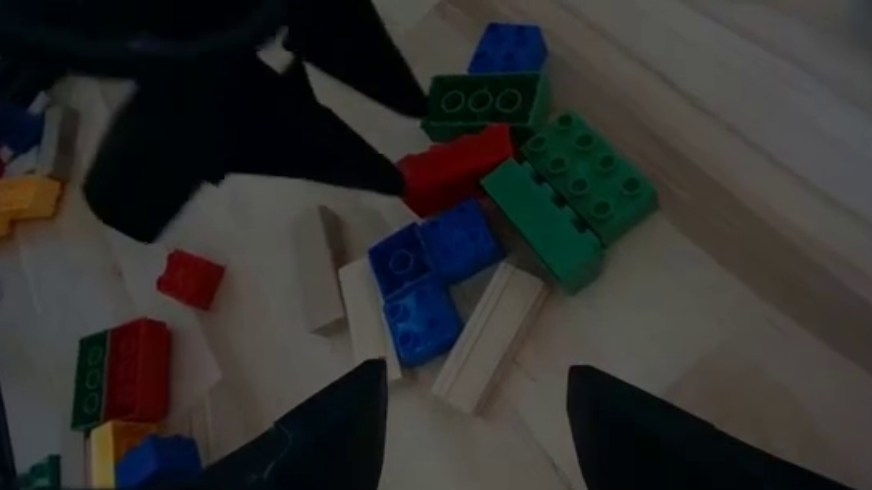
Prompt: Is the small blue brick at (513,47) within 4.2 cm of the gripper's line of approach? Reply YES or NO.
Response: NO

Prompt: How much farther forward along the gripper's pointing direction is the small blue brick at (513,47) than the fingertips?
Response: 21.4 cm

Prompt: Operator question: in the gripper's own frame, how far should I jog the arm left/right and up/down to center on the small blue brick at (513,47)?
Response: 3.1 cm to the right / 8.1 cm up

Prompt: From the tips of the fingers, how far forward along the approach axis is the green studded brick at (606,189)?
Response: 14.3 cm

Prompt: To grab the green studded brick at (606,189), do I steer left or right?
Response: Right

